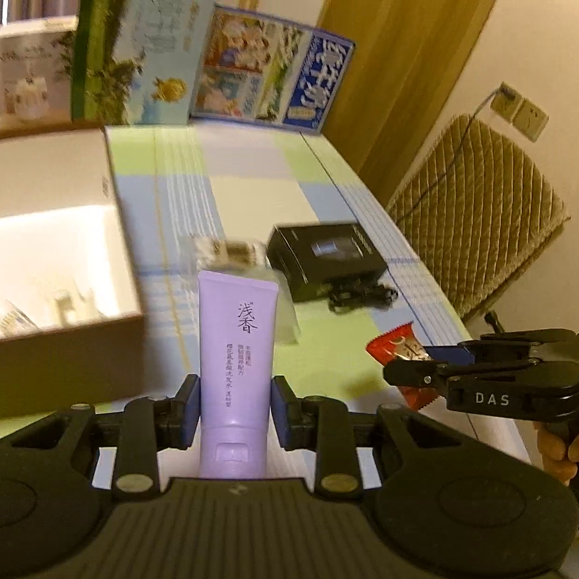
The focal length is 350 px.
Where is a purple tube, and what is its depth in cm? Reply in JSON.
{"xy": [237, 308], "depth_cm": 14.8}
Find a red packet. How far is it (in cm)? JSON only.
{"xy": [399, 342], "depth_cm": 23.1}
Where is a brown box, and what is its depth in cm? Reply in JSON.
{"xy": [44, 170], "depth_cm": 31.4}
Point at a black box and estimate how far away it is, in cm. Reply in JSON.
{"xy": [315, 255], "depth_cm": 36.2}
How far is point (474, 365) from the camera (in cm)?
16.4
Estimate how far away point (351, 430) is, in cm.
8.1
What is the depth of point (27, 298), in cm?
29.0
